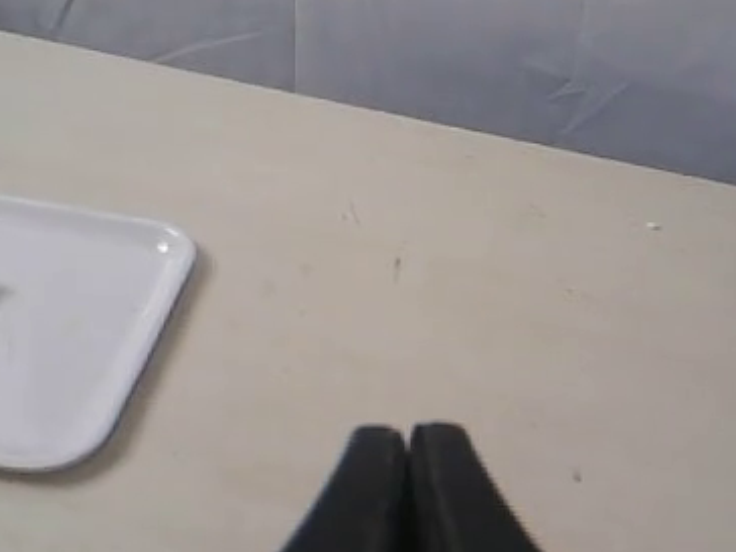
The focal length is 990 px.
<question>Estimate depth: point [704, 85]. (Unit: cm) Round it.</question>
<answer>78 cm</answer>
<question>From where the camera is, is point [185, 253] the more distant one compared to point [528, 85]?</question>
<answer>no</answer>
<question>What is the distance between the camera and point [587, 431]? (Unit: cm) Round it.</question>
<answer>53 cm</answer>
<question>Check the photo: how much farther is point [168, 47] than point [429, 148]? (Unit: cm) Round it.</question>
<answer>20 cm</answer>
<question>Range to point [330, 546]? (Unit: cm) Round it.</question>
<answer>9 cm</answer>
